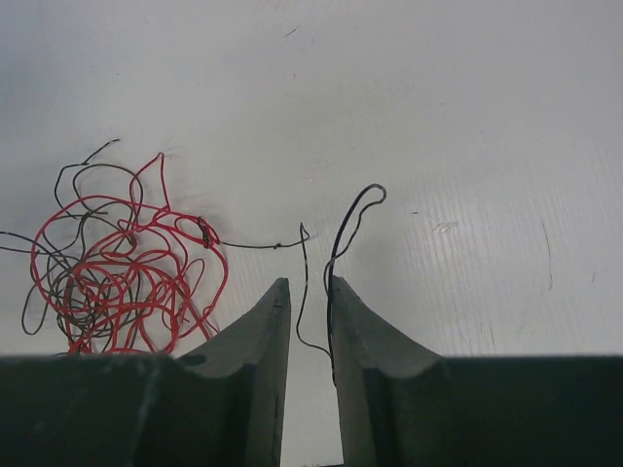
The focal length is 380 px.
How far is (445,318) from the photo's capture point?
11.00 inches

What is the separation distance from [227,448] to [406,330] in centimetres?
24.2

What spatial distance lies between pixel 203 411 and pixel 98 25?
0.403 metres

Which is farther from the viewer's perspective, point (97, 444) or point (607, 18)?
point (607, 18)

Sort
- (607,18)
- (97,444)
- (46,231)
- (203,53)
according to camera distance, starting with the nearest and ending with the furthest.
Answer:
(97,444) < (607,18) < (203,53) < (46,231)

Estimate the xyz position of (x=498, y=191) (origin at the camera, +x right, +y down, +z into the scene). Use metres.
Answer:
(0.134, -0.034, 0.272)

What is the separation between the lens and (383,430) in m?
0.062

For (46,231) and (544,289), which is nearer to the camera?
(544,289)

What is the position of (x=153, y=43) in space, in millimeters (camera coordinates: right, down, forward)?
(-139, -171, 328)

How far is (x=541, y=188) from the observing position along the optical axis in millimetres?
266

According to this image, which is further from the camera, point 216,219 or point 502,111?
point 216,219

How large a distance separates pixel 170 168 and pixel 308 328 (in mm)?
178

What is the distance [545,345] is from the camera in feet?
0.872

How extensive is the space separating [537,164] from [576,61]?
0.247 ft

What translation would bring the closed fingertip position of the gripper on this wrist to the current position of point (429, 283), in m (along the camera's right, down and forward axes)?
(0.088, 0.016, 0.132)

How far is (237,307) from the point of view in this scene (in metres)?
0.312

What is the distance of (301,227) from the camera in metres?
0.301

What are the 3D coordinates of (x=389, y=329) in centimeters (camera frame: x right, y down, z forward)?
(1.9, 2.2, 9.3)

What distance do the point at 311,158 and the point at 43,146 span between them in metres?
0.257

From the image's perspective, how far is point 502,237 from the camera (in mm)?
272

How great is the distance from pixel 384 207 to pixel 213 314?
16.4cm

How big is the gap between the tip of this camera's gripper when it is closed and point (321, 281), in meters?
0.150

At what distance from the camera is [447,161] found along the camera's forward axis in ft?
0.917

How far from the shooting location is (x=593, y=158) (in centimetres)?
26.0

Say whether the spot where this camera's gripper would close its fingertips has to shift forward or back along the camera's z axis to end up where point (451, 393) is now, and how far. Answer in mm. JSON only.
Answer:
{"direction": "back", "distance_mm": 110}

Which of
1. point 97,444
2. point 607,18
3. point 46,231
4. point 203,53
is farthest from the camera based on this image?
point 46,231

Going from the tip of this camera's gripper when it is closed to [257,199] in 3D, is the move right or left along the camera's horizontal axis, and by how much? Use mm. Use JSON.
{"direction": "left", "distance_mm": 43}
